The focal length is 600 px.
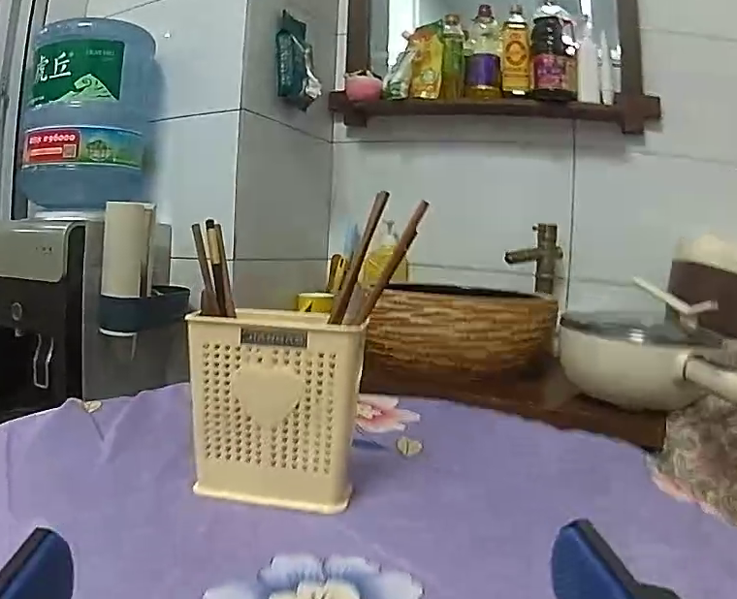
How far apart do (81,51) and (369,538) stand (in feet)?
3.271

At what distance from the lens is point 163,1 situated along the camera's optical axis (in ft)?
3.797

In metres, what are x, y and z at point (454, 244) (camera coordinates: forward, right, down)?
(1.375, 0.200, -0.129)

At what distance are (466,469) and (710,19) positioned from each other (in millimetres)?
1206

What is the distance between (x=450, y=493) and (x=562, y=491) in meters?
0.105

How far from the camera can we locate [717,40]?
110.2 cm

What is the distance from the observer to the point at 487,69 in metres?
1.224

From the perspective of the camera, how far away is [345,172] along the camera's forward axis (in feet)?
4.812

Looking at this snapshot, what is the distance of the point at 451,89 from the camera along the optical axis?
4.183 feet

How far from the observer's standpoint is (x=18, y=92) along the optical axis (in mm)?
1129

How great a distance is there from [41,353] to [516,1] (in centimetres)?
130.2

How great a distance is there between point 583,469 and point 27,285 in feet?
3.121

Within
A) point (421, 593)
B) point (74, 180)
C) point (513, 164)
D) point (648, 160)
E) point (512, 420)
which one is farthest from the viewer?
point (513, 164)

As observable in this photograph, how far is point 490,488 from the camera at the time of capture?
0.520 m

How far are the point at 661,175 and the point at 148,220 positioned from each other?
105.6cm

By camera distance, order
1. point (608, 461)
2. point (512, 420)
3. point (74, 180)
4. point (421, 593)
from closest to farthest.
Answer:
point (421, 593)
point (608, 461)
point (512, 420)
point (74, 180)

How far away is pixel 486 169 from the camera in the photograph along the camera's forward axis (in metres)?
1.334

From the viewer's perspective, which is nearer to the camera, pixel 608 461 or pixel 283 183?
pixel 608 461

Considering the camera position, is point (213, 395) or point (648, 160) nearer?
point (213, 395)

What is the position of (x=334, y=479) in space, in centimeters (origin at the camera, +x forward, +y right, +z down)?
(46.3, -2.7, 14.4)

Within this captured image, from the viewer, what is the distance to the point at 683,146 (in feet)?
3.811

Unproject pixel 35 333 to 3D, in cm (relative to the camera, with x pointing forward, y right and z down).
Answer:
(96.5, -60.6, 5.2)

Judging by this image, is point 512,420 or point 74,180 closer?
point 512,420
